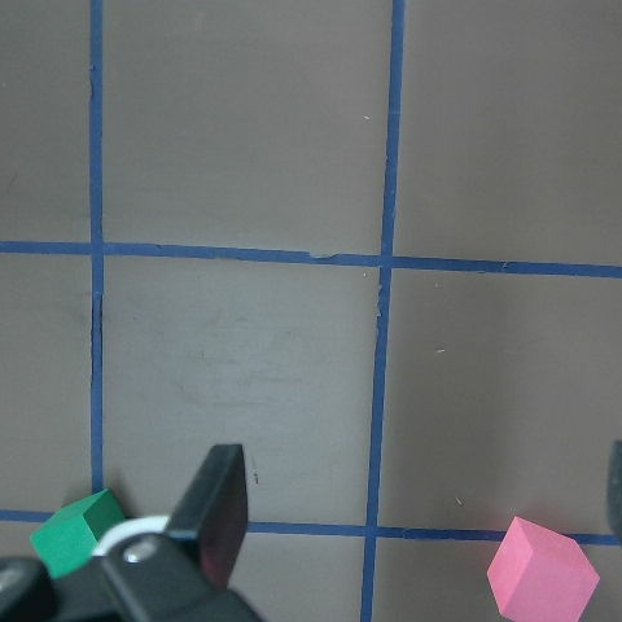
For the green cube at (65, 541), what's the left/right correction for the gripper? 26.5 cm to the left.
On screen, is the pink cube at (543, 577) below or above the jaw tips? Below.
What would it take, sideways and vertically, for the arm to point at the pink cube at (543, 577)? 10.8 cm to the right and 23.2 cm down.
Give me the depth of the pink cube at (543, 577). Roughly 47.2 cm.
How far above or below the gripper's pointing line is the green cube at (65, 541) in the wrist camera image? 20.3 cm down.
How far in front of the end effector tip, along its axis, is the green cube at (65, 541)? Roughly 27.0 cm.
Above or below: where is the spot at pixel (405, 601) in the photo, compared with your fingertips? Below.
